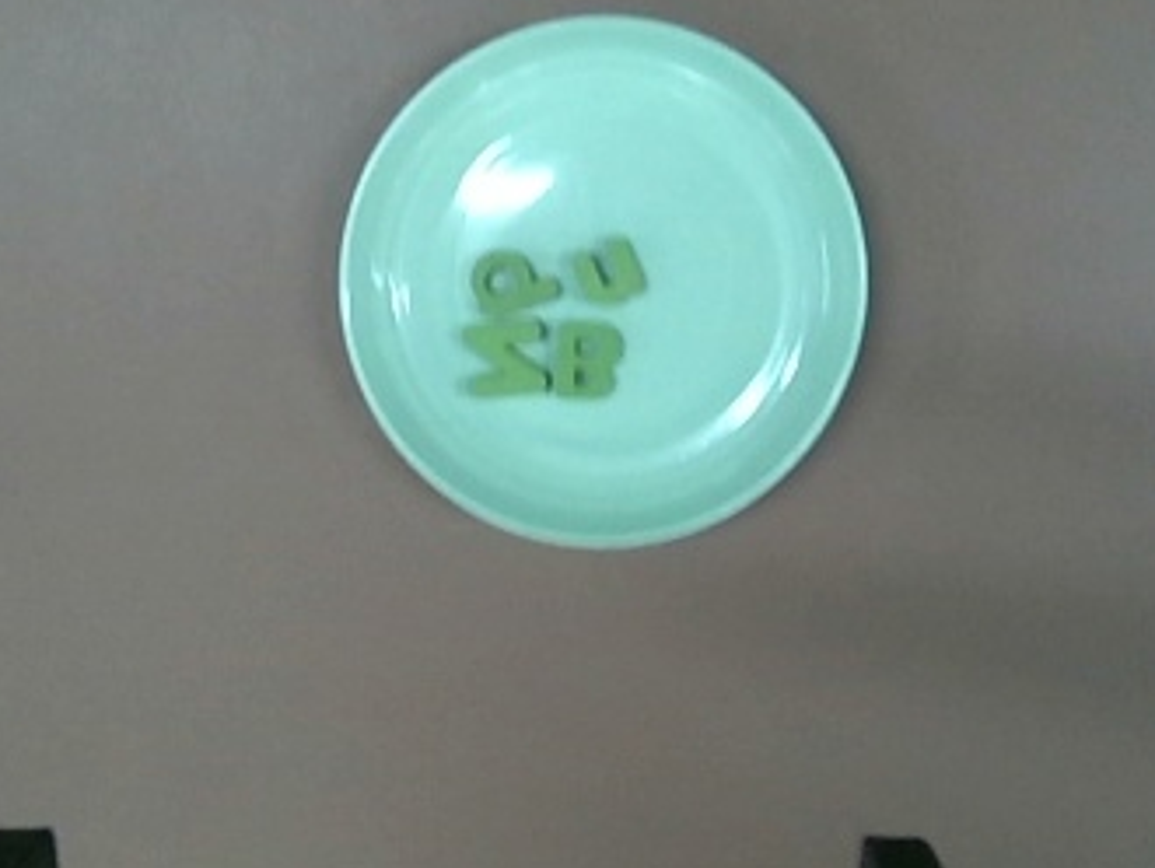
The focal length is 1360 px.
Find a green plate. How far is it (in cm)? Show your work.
Position in the image: (607, 246)
Endpoints: (603, 19), (603, 547)
Apparent size = 547 - 19 = 528 px
Actual size ~ 20.1 cm
Depth = focal length * actual size / apparent size = 1360 * 20.1 / 528 = 51.8 cm
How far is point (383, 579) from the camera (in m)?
0.562
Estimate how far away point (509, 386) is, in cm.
53.8
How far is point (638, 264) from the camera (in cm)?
53.2
